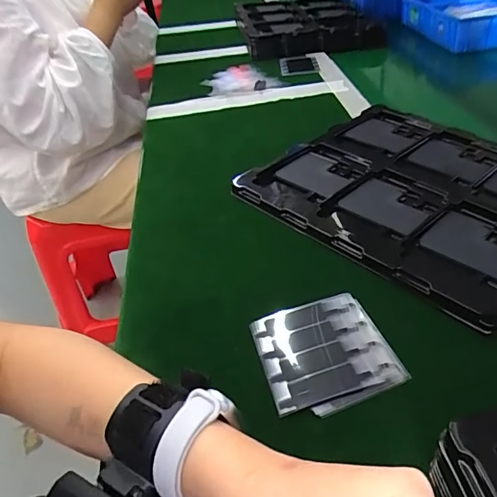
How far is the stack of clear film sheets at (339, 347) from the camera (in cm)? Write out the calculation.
Opposite edges: (273, 401), (399, 359)
True size ≈ 10.1 cm
Apparent size = √((399 − 273)² + (401 − 359)²) = 133 px
Focal length ≈ 440 px
Distance = focal length × true size / apparent size = 440 × 10.1 / 133 = 33.4 cm
